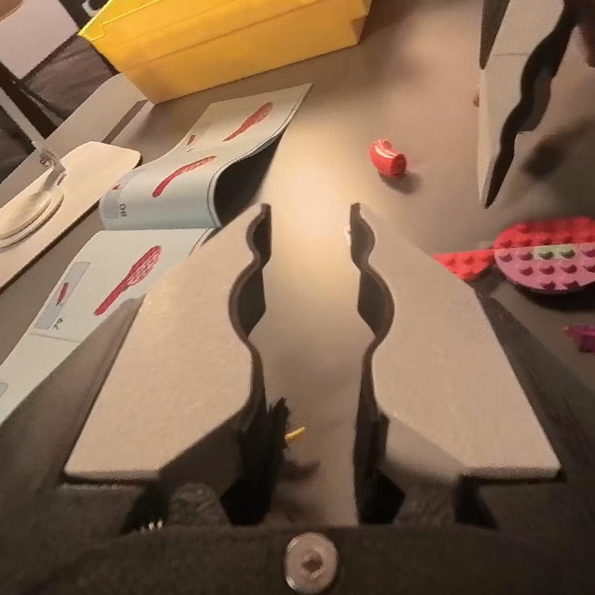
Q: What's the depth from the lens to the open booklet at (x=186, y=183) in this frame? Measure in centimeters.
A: 32.0 cm
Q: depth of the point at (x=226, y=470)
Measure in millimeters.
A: 74 mm
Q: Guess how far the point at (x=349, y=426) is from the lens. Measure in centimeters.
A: 19.0 cm
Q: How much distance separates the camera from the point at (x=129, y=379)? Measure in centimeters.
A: 7.9 cm
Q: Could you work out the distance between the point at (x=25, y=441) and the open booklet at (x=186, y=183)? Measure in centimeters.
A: 27.3 cm
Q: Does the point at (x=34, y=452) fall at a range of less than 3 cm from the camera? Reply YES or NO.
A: NO
